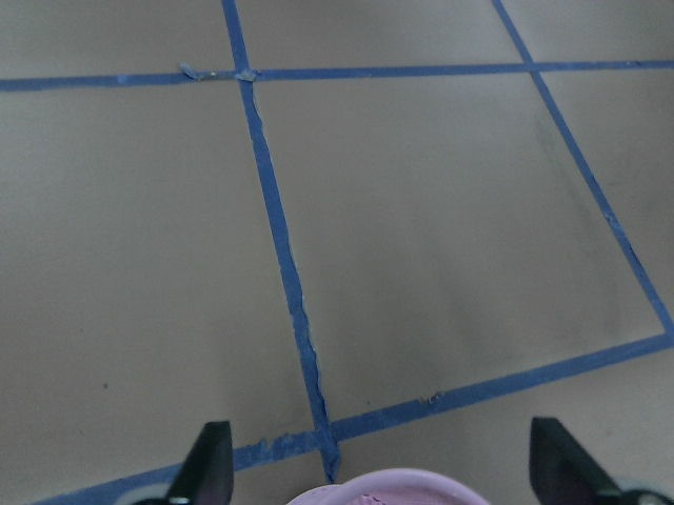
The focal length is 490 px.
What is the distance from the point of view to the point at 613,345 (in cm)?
31.1

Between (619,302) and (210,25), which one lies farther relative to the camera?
(210,25)

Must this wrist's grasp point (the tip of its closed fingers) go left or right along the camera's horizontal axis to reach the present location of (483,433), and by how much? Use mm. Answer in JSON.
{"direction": "right", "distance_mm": 67}

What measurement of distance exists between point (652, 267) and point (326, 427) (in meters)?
0.26

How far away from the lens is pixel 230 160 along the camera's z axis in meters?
0.31

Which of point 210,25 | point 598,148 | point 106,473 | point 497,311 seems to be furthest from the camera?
point 598,148

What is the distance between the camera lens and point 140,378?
0.794 feet

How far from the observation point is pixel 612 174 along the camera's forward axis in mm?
380

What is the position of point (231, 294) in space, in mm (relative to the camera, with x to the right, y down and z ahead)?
(-60, 22, 270)

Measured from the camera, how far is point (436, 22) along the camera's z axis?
41.1cm

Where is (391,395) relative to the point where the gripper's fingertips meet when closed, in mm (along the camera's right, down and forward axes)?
(16, 19, 106)

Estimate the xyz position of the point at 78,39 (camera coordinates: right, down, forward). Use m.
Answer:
(-0.172, -0.142, 0.321)

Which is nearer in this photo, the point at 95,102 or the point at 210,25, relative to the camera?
the point at 95,102

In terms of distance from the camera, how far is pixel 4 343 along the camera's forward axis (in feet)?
0.77

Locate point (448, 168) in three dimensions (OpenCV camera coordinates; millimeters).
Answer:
(76, -60, 344)

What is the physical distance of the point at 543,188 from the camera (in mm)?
357

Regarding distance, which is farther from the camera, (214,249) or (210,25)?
(210,25)

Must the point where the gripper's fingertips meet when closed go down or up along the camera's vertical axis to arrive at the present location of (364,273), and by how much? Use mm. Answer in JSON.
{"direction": "up", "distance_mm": 46}

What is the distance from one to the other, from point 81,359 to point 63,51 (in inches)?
8.07

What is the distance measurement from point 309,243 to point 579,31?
352 mm

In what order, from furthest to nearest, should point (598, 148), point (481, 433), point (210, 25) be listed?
point (598, 148)
point (210, 25)
point (481, 433)

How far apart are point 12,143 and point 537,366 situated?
0.33 metres

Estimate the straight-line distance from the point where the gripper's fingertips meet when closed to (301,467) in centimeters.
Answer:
9.9

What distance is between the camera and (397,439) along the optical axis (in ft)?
0.84

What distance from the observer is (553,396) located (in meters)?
0.29

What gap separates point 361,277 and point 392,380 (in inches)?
2.46

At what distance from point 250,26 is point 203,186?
14.4 centimetres
